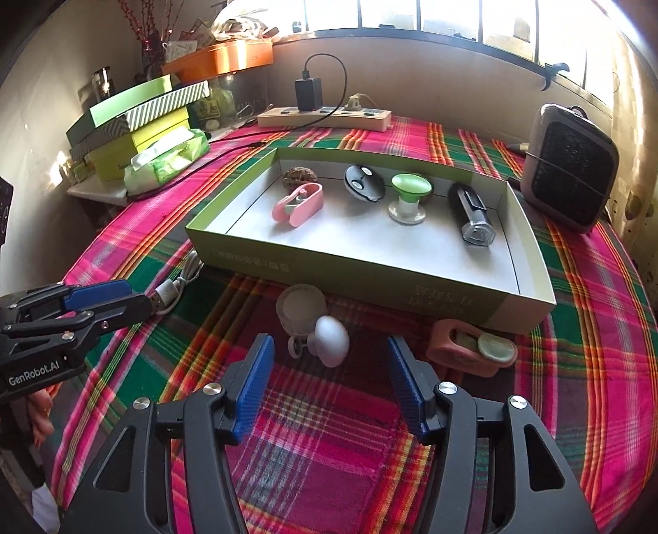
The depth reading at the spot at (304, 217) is 0.20 meters.
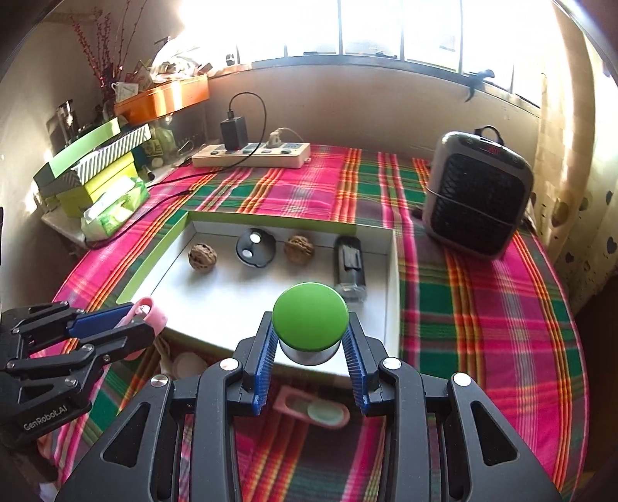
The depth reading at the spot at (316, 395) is 0.15 meters.
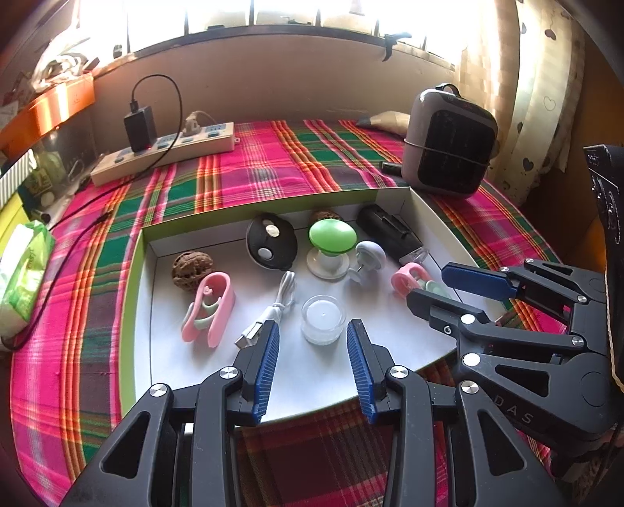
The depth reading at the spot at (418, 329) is 0.15 meters.
